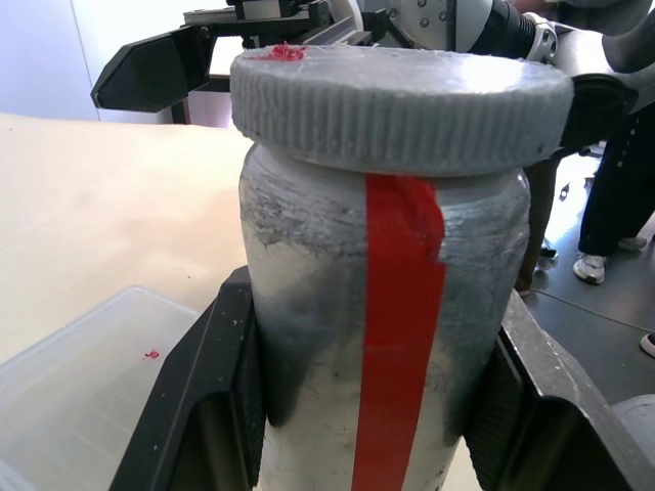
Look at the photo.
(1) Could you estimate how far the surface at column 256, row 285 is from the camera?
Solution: It's about 6.6 centimeters away.
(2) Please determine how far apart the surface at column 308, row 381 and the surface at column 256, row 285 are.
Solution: Somewhere around 1.8 centimeters.
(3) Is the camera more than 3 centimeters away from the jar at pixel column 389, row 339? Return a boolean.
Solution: True
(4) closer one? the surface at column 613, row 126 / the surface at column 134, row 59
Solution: Closer: the surface at column 134, row 59
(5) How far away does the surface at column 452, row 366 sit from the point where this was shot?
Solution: Looks like 6.3 centimeters.
